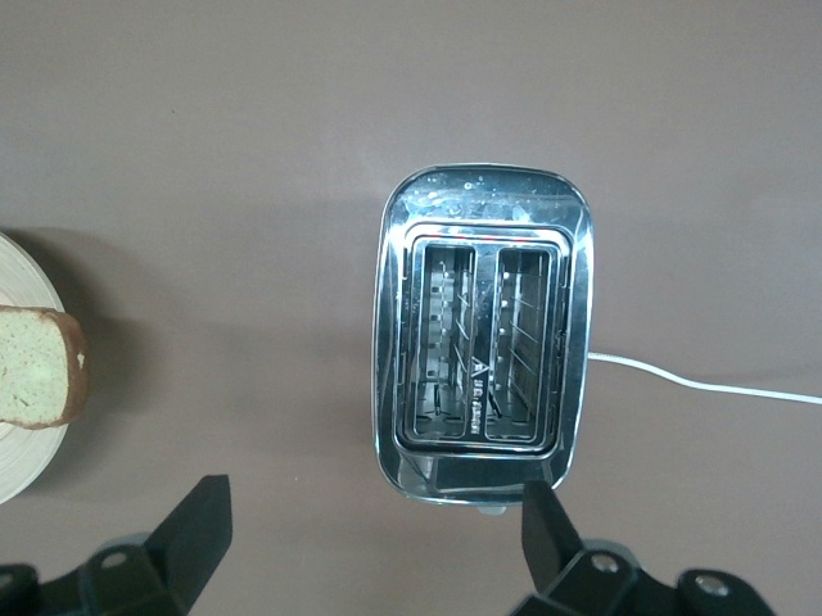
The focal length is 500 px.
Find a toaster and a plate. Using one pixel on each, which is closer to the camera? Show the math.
Toaster: at (483, 345), depth ~ 35.8 cm
Plate: at (19, 470), depth ~ 54.0 cm
Compare the depths: 35.8 < 54.0
Closer: toaster
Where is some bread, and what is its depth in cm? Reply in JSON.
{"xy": [37, 367], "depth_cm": 50.4}
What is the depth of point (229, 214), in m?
0.527
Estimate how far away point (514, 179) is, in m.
0.343
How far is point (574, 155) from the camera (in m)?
0.514
